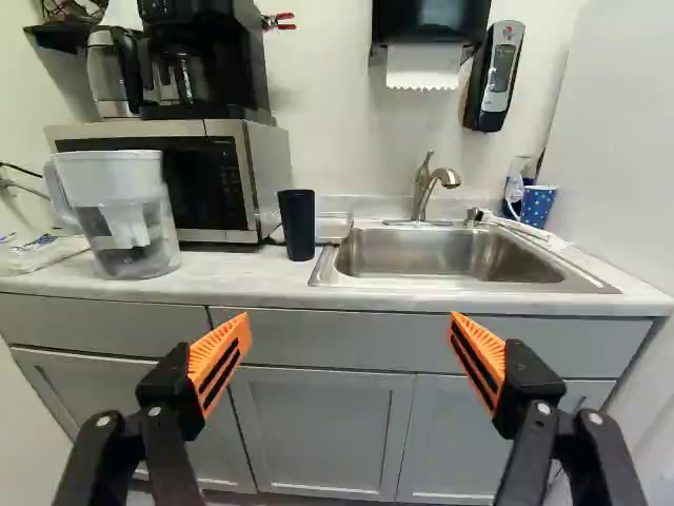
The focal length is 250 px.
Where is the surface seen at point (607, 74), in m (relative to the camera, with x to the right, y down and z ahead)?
(0.680, -0.499, 0.615)

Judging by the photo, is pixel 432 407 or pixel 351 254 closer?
pixel 432 407

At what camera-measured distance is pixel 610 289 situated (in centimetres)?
49.9

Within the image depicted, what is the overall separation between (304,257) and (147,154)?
37.9 cm

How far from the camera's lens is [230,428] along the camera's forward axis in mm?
635

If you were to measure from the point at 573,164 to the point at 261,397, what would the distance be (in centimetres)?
109.0

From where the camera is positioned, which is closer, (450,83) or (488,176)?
(450,83)

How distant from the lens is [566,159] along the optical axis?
76.9 cm

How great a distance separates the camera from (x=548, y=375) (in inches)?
4.50

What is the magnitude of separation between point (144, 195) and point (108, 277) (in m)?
0.20

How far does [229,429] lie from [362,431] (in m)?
0.34

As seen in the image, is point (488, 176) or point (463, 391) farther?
point (488, 176)

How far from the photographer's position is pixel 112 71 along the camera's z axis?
0.63 m

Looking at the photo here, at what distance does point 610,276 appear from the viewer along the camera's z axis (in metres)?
0.55

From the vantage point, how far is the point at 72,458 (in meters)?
0.09

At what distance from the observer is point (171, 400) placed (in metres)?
0.11

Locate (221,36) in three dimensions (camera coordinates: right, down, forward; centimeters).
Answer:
(-30.4, -56.1, 60.0)
